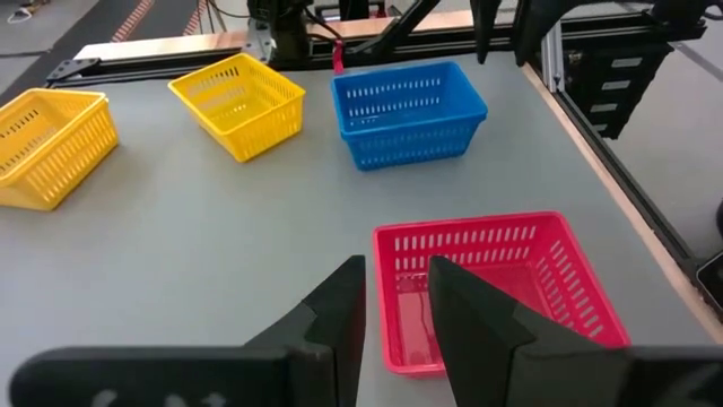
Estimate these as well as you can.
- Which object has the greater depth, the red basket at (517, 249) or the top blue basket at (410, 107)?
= top blue basket
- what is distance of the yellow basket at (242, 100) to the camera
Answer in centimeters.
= 51.7
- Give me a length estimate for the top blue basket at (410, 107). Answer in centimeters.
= 17.1
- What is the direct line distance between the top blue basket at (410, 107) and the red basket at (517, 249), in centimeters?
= 23.6
